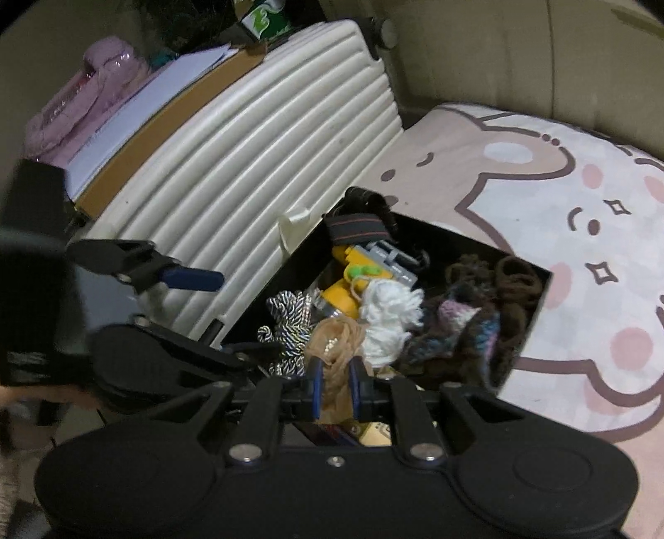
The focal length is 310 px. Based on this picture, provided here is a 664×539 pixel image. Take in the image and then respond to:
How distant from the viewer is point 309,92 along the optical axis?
0.275 m

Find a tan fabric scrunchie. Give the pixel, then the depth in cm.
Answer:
(334, 353), 13.9 cm

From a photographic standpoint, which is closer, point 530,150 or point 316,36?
point 316,36

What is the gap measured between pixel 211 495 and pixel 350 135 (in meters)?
0.383

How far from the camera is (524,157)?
1.003 feet

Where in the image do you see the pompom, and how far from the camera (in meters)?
(390, 315), 0.201 meters

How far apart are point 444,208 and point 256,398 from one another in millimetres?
305

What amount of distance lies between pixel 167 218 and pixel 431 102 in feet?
1.473

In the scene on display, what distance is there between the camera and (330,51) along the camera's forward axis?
10.56 inches

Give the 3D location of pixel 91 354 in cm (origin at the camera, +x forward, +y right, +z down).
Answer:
(9.3, -9.9, 2.4)

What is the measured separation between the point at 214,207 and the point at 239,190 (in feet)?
0.097

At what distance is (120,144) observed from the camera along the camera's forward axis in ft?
0.639

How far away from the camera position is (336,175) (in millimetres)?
354

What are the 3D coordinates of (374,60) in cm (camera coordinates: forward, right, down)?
(32.1, 4.7, -31.0)

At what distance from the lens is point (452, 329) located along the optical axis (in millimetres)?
176

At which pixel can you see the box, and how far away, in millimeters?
[527, 332], 163 millimeters

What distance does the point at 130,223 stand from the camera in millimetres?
201

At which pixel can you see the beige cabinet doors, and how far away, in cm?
[477,50], 29.7 cm

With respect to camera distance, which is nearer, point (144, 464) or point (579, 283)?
point (144, 464)

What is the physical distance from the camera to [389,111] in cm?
38.3

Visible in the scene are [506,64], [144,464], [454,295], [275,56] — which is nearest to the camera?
[144,464]
